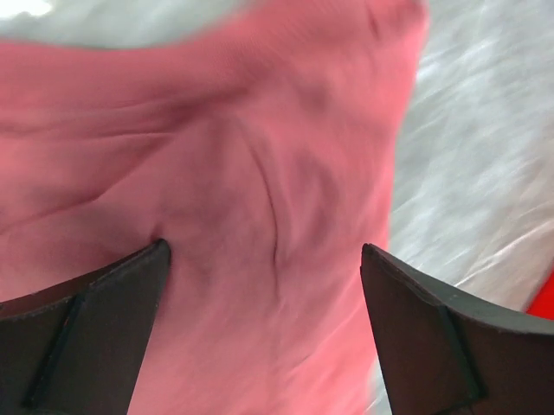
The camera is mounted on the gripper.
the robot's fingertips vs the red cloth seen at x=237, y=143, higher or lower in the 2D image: Lower.
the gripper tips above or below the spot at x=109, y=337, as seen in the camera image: Above.
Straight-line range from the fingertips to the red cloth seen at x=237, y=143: 2 inches.
